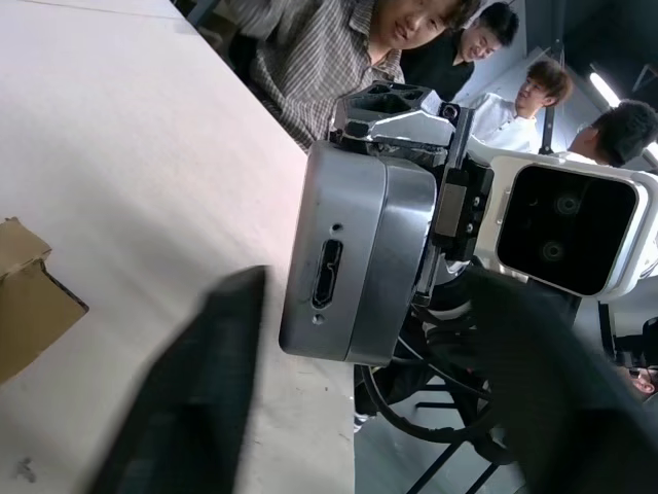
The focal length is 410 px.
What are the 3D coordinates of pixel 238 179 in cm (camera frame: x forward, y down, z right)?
(40.0, -6.9, -9.0)

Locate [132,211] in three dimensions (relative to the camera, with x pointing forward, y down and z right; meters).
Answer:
(0.251, -0.024, -0.122)

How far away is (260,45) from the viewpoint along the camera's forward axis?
89.6 centimetres

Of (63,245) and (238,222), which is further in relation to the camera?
(238,222)

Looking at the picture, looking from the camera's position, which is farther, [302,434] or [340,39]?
[340,39]

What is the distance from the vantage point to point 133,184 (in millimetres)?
266

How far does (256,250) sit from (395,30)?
783 mm

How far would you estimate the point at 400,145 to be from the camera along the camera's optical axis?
12.3cm

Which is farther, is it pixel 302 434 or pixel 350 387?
pixel 350 387

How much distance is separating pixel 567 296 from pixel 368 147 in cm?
12.2

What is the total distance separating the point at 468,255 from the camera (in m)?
0.152

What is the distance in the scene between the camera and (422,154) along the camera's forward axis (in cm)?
13.6

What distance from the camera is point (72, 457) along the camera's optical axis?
0.147m

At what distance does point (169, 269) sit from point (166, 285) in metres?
0.014

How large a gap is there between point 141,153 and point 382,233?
263 millimetres

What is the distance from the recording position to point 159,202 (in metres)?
0.278

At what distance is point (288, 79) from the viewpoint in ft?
2.944

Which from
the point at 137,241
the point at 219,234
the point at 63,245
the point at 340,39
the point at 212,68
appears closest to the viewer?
the point at 63,245

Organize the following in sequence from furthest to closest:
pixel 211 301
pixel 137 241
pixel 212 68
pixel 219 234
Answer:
pixel 212 68
pixel 219 234
pixel 137 241
pixel 211 301

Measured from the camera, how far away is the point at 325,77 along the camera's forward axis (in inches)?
35.69

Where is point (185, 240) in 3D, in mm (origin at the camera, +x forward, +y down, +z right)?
(275, -6, -97)

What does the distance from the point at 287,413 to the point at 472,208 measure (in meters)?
0.178
